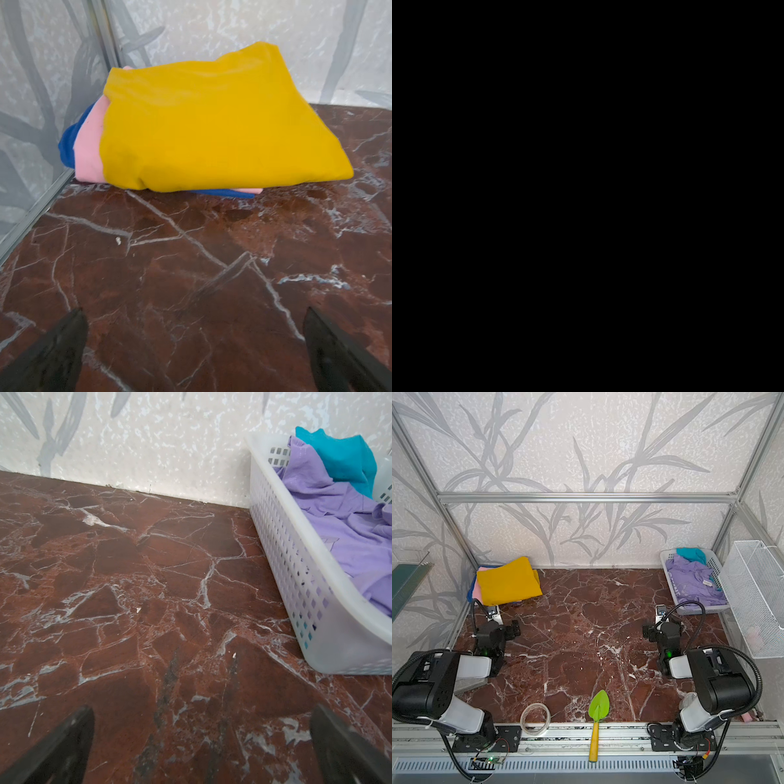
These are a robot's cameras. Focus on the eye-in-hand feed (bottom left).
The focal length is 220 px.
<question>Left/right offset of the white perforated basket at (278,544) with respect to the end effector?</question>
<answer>8.9 cm right or so.</answer>
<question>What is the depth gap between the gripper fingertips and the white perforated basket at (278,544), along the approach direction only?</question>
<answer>17.4 cm along the approach axis.</answer>
